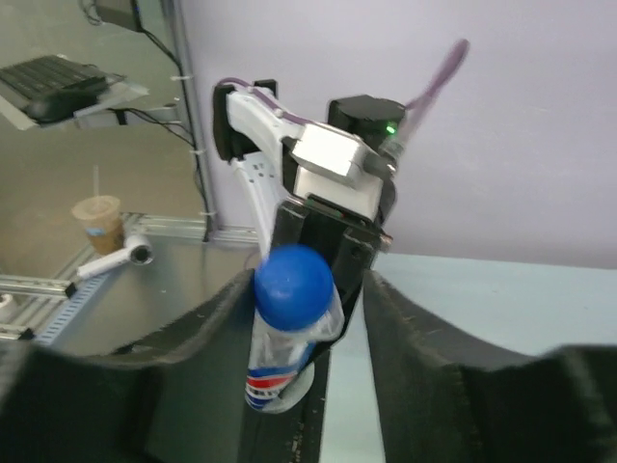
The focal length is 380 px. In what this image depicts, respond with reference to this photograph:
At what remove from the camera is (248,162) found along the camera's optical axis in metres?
0.58

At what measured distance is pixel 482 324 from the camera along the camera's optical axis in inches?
27.76

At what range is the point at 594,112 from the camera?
706mm

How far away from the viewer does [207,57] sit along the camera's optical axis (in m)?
0.74

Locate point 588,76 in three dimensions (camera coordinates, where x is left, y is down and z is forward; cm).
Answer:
(-49.8, -28.4, 67.3)

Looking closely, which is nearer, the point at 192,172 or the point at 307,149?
the point at 307,149

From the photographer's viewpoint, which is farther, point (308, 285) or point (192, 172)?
point (192, 172)

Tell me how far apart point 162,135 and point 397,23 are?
546 mm

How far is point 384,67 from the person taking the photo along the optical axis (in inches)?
27.97

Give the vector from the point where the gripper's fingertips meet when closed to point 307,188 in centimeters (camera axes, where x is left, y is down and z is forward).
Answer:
(0.3, -5.0, 12.3)

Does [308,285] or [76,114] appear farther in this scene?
[76,114]

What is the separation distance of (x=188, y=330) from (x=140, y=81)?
32.98 inches

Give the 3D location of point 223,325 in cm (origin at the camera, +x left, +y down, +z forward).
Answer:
(2.2, 2.3, 9.3)

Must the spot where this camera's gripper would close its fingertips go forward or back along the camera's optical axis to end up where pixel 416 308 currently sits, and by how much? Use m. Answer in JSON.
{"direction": "back", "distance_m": 0.047}

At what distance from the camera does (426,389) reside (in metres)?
0.07

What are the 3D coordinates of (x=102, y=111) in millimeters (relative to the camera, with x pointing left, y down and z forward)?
(423, -247, 751)

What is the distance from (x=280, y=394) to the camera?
0.27 m

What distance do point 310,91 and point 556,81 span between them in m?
0.46

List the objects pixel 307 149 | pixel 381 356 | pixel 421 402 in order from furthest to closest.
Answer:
pixel 307 149 → pixel 381 356 → pixel 421 402

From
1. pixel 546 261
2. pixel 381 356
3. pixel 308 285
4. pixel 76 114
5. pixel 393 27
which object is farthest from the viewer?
pixel 546 261

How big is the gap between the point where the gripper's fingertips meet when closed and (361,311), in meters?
0.61

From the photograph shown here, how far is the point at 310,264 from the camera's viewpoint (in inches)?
5.78

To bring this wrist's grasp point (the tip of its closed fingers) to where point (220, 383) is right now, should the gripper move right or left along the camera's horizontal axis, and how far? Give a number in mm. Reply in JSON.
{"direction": "left", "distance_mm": 21}

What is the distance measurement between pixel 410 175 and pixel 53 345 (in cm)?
77.3

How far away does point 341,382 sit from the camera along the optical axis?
611 millimetres

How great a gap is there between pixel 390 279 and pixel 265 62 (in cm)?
51.1

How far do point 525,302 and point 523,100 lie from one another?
15.49 inches
